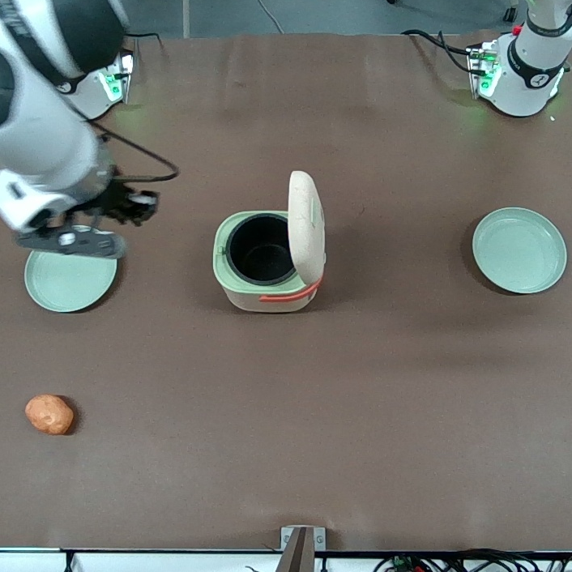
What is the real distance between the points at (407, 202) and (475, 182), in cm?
16.4
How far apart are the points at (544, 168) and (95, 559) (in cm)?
122.9
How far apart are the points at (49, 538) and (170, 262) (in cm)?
57.1
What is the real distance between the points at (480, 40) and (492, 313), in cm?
71.5
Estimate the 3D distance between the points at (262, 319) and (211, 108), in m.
0.556
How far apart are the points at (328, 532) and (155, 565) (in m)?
0.319
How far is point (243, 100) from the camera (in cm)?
129.6
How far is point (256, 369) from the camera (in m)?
1.078
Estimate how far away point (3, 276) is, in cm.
116.0
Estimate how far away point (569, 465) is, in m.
0.997
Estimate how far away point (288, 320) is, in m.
1.109
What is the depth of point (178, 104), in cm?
130.8
